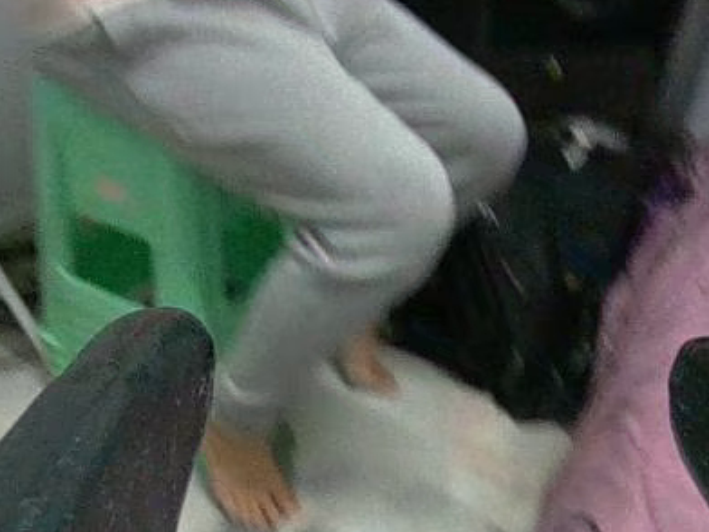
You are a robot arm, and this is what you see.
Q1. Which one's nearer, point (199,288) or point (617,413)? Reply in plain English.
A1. Of point (199,288) and point (617,413), the shallower in depth is point (617,413).

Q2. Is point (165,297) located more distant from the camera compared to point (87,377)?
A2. yes

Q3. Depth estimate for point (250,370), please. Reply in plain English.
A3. From where the picture was taken, point (250,370) is about 85.6 cm away.

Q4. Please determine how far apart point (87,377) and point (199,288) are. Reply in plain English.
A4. Going straight from point (87,377) to point (199,288) covers 88.7 cm.

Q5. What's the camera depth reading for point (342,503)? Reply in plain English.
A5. The distance from the camera to point (342,503) is 102.5 cm.

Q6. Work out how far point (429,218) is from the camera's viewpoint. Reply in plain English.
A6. In this image, the depth of point (429,218) is roughly 75.4 cm.

